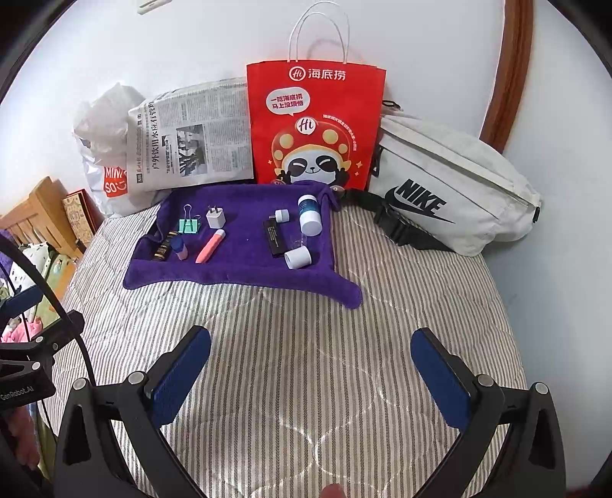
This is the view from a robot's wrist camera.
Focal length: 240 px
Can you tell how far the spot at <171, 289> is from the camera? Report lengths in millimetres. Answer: 328 millimetres.
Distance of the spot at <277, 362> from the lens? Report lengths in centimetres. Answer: 26.9 centimetres.
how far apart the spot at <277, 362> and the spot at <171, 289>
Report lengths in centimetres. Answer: 20.7 centimetres.
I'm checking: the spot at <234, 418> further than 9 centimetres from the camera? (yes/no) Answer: Yes.
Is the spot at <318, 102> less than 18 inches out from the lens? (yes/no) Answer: Yes.
